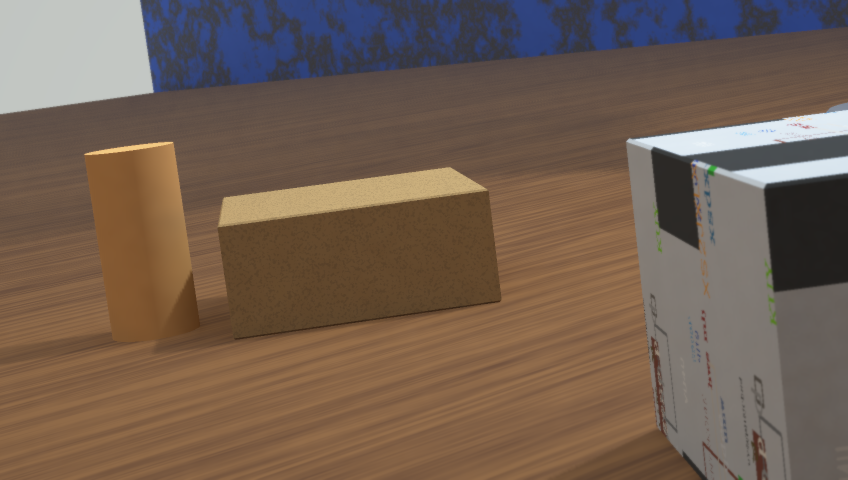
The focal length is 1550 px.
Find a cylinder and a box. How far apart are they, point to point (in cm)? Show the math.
Cylinder: at (142, 241), depth: about 62.9 cm
Box: at (357, 251), depth: about 61.2 cm
Difference across the image: about 8.8 cm
Depth difference = 62.9 - 61.2 = 1.7 cm
Distance = sqrt(difference across the image^2 + depth difference^2) = sqrt(8.8^2 + 1.7^2) = 9.0 cm
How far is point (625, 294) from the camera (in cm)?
60.4
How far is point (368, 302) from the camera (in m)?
0.61
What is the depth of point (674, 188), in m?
0.35
